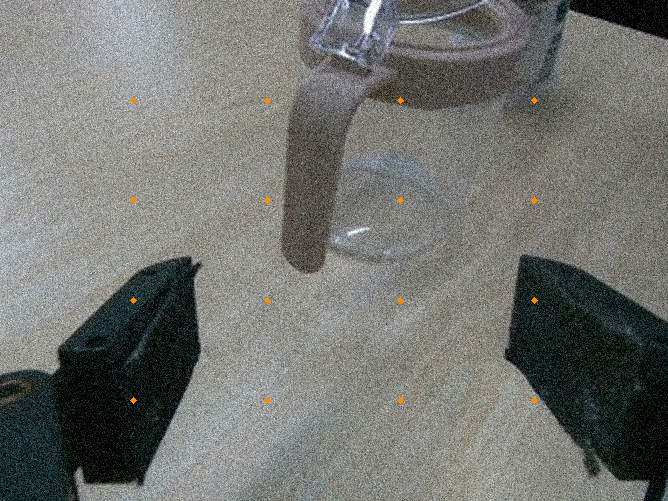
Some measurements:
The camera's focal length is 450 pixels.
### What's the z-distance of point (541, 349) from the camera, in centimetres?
~8.4cm.

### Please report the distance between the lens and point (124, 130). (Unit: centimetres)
~24.7cm.

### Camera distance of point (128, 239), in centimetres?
~19.3cm.

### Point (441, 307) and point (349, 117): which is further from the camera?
Point (441, 307).

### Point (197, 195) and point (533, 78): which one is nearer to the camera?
Point (197, 195).

